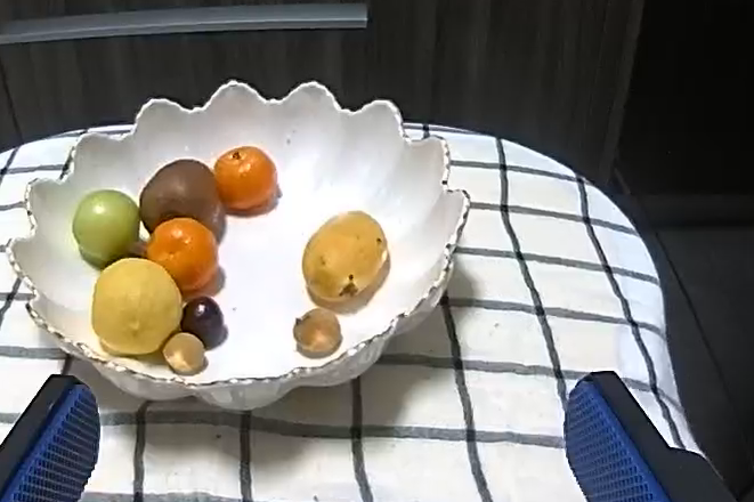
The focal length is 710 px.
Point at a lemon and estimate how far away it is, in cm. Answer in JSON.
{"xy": [135, 306], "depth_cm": 37.7}
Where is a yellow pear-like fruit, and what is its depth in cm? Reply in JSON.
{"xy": [346, 260], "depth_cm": 42.4}
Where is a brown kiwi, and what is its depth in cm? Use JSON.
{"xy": [180, 194], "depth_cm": 46.2}
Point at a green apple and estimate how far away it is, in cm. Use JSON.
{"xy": [106, 223], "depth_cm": 44.6}
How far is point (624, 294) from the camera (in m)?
0.442
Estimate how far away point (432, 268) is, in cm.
40.9
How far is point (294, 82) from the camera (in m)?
1.056
